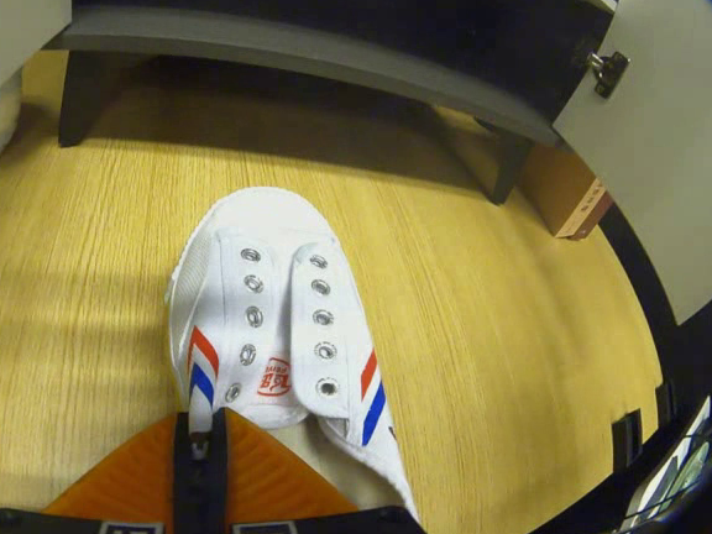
Operator: Tell me the distance from the camera to point column 288, row 530. (Unit: cm) A rough figure will do.
Robot: 7 centimetres
Operator: i need the depth for point column 41, row 72
(Unit: cm) A rough figure will do.
Robot: 30 centimetres
Operator: Find the distance between point column 388, row 84 and the camera. (Unit: cm) A rough figure will do.
Robot: 27 centimetres
Operator: What depth would a depth sensor at the camera report for point column 179, row 523? (Unit: cm) A rough figure will do.
Robot: 7 centimetres
